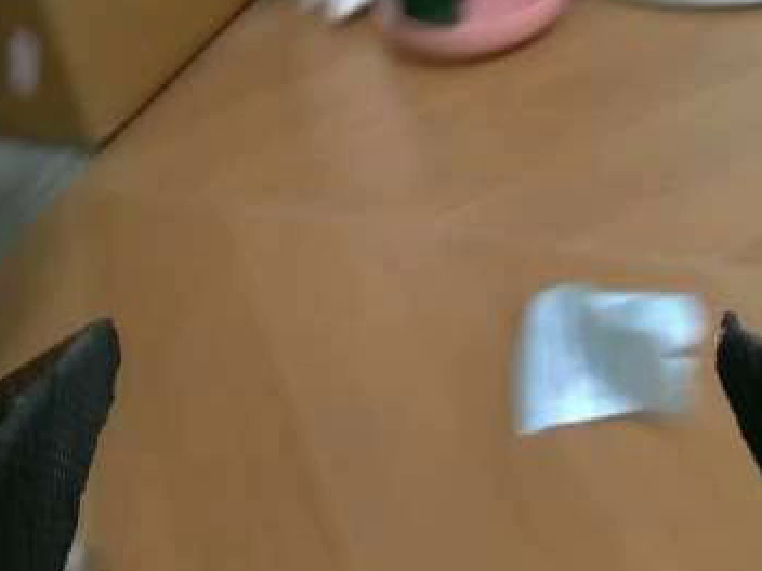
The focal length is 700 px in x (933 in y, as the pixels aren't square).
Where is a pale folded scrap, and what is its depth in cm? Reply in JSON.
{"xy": [607, 353], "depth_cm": 41.0}
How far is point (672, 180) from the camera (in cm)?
50.7
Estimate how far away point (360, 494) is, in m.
0.396
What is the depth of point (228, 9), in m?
0.839
